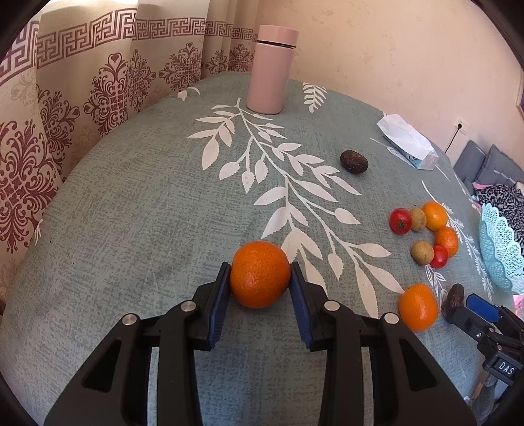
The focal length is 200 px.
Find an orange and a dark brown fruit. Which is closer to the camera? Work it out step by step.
Orange: at (261, 271), depth ≈ 10.0 cm
Dark brown fruit: at (353, 162), depth ≈ 22.8 cm
Compare the depths: 10.0 < 22.8
Answer: orange
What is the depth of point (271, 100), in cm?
30.2
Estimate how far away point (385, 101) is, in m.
0.913
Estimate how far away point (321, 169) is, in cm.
23.0
